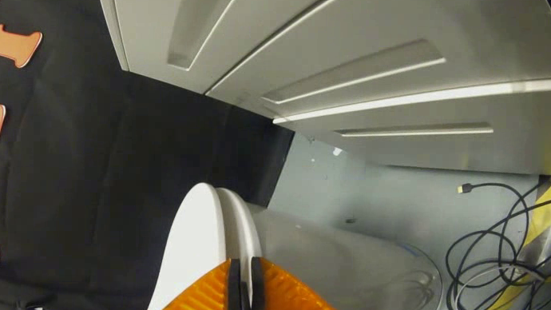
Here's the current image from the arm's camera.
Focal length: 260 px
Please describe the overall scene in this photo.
The view looks down past a gripper with white and orange parts at its lower edge. A black surface fills much of the left side, and a grey unit with recessed panels extends across the top. To the right, a tangle of cables lies on a grey floor near a strip of yellow.

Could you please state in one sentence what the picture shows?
The picture shows a gripper with white and orange parts in front of a black surface and a grey panelled unit, with loose cables on the floor to the right.

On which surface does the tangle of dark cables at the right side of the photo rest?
On the grey floor.

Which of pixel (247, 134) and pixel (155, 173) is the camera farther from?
Pixel (247, 134).

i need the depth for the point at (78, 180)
79.4 cm.

